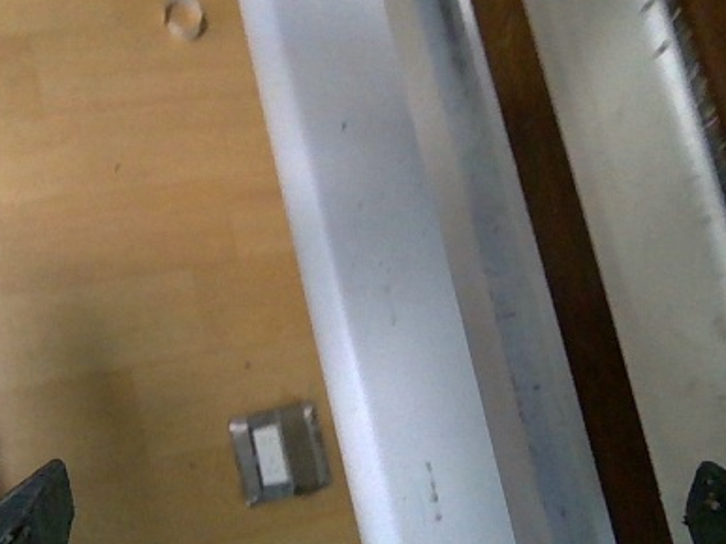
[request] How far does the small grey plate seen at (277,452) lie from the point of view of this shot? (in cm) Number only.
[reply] 94.7
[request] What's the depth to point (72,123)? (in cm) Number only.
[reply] 98.0
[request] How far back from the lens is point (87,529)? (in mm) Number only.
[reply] 886
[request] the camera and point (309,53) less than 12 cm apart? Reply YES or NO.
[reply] NO
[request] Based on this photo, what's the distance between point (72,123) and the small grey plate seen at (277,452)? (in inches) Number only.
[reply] 20.2
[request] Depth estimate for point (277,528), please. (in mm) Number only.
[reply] 941
